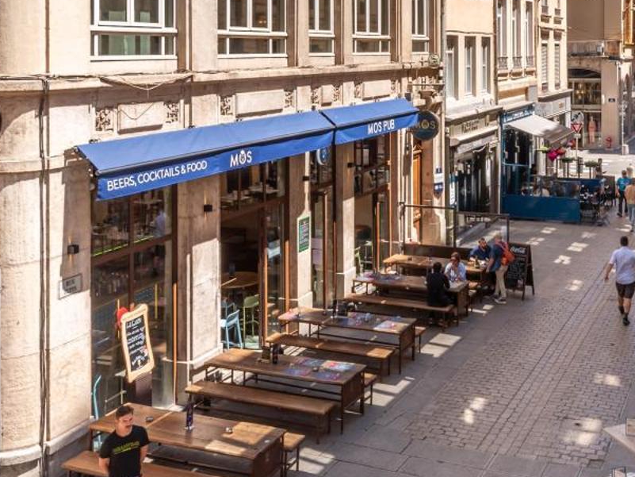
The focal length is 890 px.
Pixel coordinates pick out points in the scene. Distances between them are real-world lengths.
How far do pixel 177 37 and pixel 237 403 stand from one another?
227 inches

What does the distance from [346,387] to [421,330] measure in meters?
5.07

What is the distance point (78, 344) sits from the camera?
1252cm

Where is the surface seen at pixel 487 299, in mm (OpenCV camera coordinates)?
(4214, 1512, 21680)

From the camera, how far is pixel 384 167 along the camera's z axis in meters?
22.7

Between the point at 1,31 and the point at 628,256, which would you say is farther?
the point at 628,256

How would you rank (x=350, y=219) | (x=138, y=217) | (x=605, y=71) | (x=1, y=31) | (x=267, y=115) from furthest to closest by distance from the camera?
(x=605, y=71) → (x=350, y=219) → (x=267, y=115) → (x=138, y=217) → (x=1, y=31)

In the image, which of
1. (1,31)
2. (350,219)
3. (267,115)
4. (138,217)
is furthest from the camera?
(350,219)

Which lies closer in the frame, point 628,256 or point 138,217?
point 138,217

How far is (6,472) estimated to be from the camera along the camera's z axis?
11.8m

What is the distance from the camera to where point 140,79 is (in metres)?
13.2

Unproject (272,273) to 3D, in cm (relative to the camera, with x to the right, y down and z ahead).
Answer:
(-82, 69, 1813)

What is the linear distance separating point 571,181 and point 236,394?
2364 centimetres

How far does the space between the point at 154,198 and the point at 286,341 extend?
3.59 m

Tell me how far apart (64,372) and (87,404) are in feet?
2.26

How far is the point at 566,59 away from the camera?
44.8 m

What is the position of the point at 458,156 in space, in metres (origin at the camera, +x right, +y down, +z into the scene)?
(4.37, -2.52, 27.21)

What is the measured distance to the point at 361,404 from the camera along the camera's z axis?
47.5 feet

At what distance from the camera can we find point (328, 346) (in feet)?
52.4

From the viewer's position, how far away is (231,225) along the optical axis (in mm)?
16523

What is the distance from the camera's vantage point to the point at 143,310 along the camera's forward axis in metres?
13.8

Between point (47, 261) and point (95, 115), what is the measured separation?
2.08 m

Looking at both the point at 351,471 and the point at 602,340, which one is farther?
the point at 602,340
